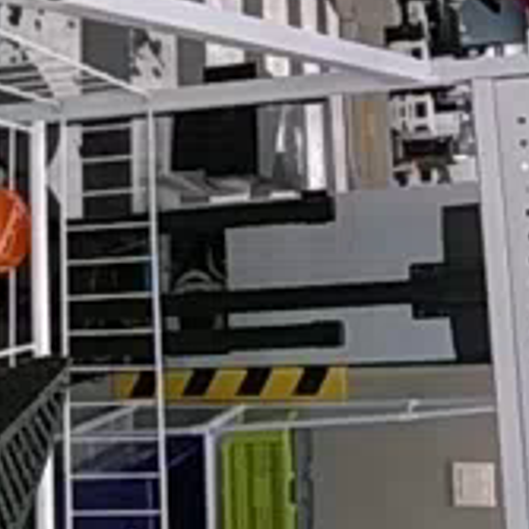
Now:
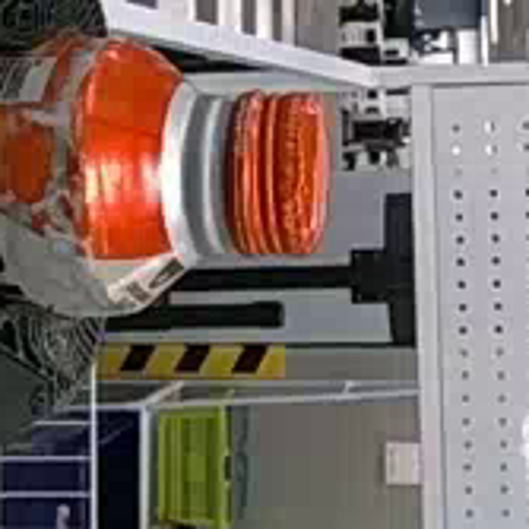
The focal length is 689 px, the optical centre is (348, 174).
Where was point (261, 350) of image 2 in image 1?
[321, 371]
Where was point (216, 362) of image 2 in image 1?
[278, 385]
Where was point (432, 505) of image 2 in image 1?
[516, 519]
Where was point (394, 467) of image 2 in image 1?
[463, 488]
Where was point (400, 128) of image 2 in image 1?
[450, 145]
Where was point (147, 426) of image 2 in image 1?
[211, 450]
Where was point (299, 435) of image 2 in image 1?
[364, 457]
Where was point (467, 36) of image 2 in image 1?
[514, 50]
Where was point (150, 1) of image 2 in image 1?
hidden
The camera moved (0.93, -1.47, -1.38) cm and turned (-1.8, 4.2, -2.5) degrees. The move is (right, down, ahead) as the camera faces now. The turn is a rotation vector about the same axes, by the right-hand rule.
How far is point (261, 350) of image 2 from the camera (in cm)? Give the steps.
Same point in image 1: (321, 371)
Lens distortion: small
With the camera's turn undone = (321, 371) rotated by (1.8, -4.2, 2.5) degrees = (263, 346)
Parallax in y = 346 - 350 = -4 px, too small to triangulate
Depth ≈ 214.2 cm
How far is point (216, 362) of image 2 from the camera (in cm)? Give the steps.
Same point in image 1: (278, 385)
Lens distortion: small
With the camera's turn undone = (278, 385) rotated by (1.8, -4.2, 2.5) degrees = (219, 359)
Parallax in x = 219 - 216 = 3 px, too small to triangulate
Depth ≈ 213.9 cm
